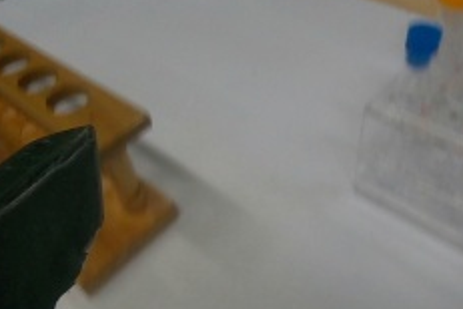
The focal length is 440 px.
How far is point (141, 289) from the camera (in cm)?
23.9
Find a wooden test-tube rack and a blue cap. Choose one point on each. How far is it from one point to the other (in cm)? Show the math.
Wooden test-tube rack: pixel (23, 99), depth ≈ 23.1 cm
Blue cap: pixel (425, 31), depth ≈ 20.4 cm
Difference in the image plane ≈ 20.7 cm
Depth difference = 23.1 − 20.4 = 2.7 cm
Straight-line distance = √(difference in the image plane² + depth difference²) = √(20.7² + 2.7²) = 20.9 cm
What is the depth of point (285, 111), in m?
0.345
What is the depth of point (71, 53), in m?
0.421
